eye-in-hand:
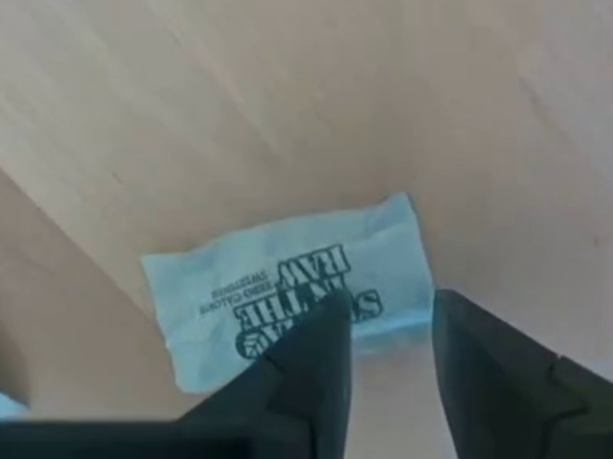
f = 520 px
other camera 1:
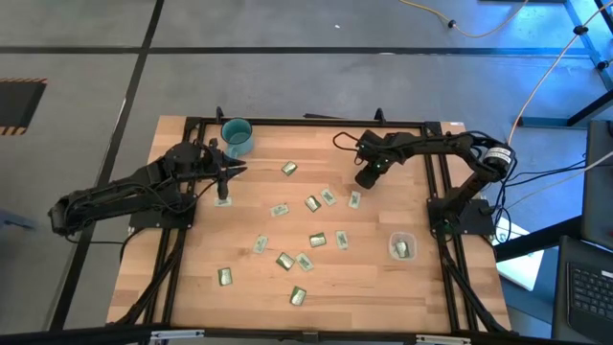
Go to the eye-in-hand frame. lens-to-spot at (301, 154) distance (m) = 0.107
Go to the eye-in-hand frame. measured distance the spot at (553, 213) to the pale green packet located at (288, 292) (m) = 0.057
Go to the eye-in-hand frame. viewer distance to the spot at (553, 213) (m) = 0.104
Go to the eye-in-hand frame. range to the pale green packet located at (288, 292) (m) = 0.109
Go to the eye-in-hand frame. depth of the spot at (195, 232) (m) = 0.112
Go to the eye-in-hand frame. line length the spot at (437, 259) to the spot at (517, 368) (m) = 0.042
